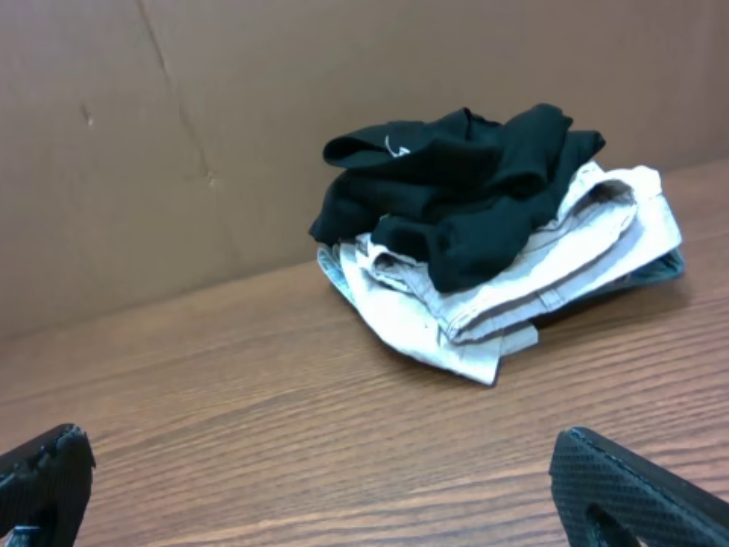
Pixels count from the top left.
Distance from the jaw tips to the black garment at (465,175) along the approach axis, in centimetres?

Roughly 31.2 centimetres ahead of the tips.

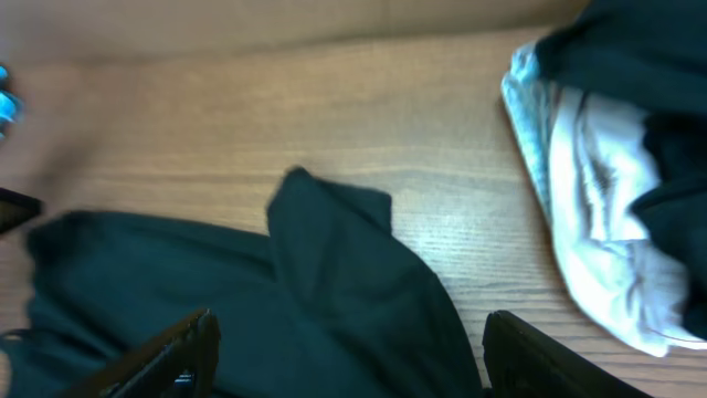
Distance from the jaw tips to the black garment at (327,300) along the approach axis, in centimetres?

Roughly 18.7 centimetres ahead of the tips.

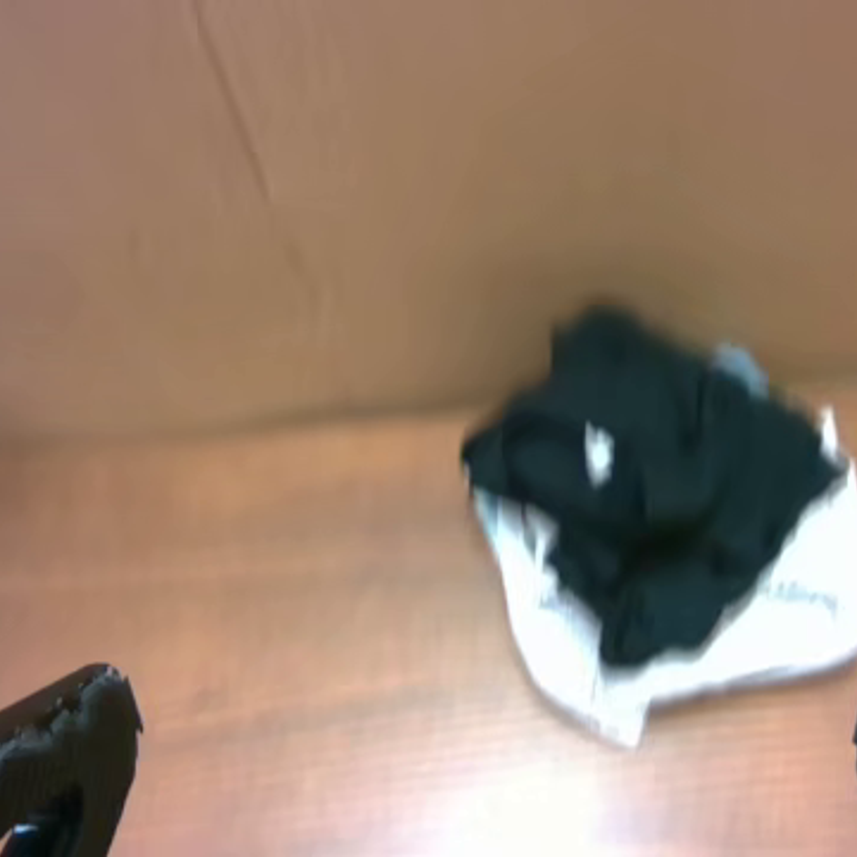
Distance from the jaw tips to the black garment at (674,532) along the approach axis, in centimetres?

Roughly 35.5 centimetres ahead of the tips.

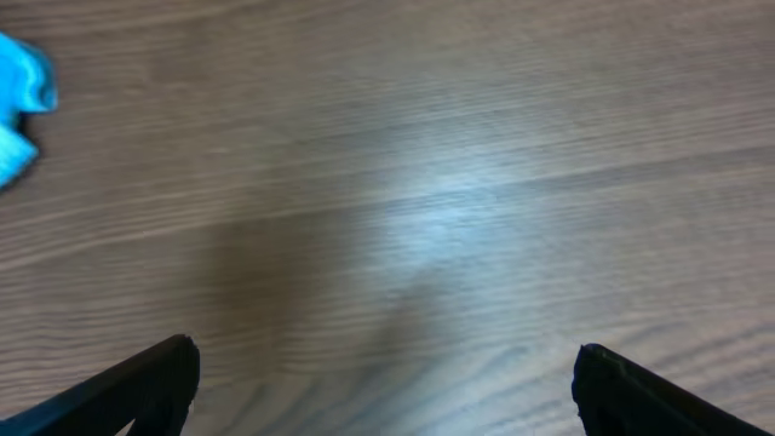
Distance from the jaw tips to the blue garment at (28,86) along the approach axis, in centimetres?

Roughly 14.3 centimetres ahead of the tips.

